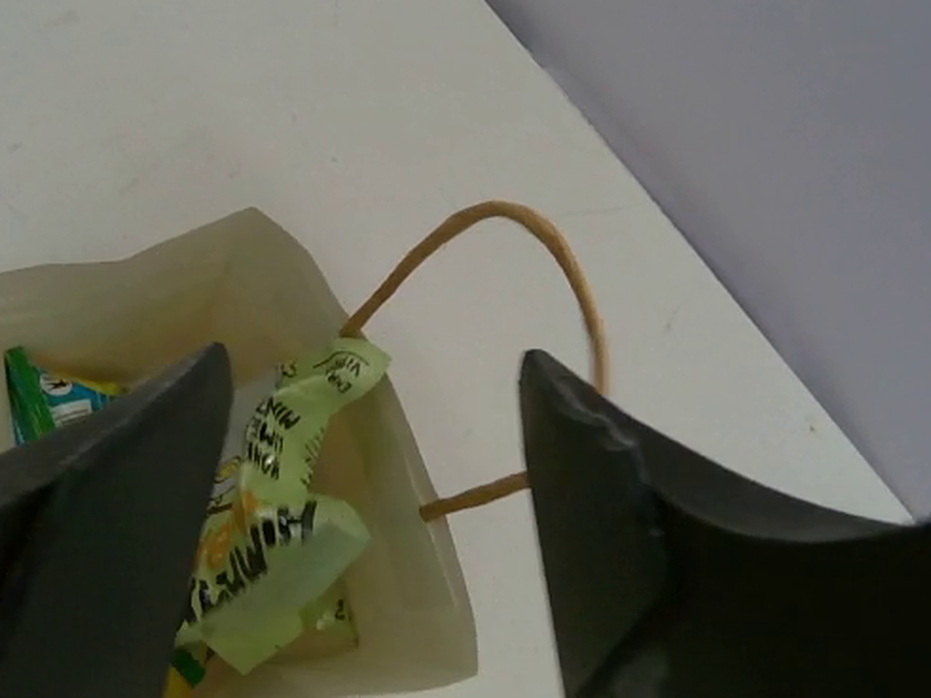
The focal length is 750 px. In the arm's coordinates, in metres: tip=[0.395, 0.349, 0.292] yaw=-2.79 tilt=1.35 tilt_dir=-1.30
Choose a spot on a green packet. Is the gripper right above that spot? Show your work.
Green packet: at (283, 543)
Spot straight below the gripper: (291, 451)
Gap right in the image ≈ 0.000 m
Gap up in the image ≈ -0.024 m
Image right, in the arm's axes = (cos(yaw), sin(yaw)) = (cos(-2.79), sin(-2.79)) = (-0.939, -0.344)
Image up, in the arm's axes = (-sin(yaw), cos(yaw)) = (0.344, -0.939)
Move = gap right × image right + gap up × image up = 0.000 × (-0.939, -0.344) + (-0.024) × (0.344, -0.939) = (-0.008, 0.023) m
Goal = tip + move = (0.395, 0.349) + (-0.008, 0.023) = (0.387, 0.372) m
Length of the move = √((-0.008)² + 0.023²) = 0.024 m
Lined up (within 0.02 m)? 0.024 ≥ 0.02, so no
